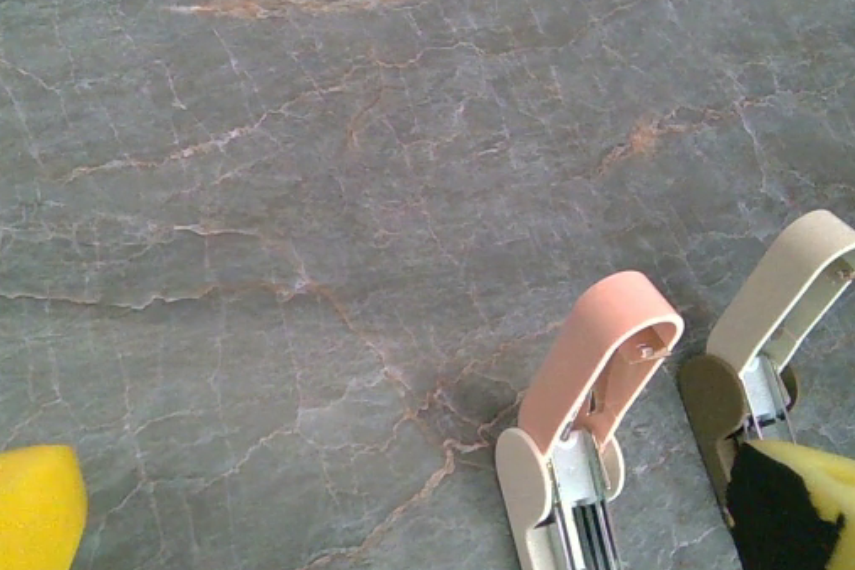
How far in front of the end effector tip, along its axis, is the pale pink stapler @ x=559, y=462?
Along where the gripper points, the separation between its tips and the pale pink stapler @ x=559, y=462 is 6.9 centimeters.
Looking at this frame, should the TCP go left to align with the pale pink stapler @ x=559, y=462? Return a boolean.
False
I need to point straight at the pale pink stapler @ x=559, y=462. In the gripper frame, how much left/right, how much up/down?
To line the gripper up with the pale pink stapler @ x=559, y=462 in its own frame, it should move 4.3 centimeters to the right and 6.5 centimeters down.
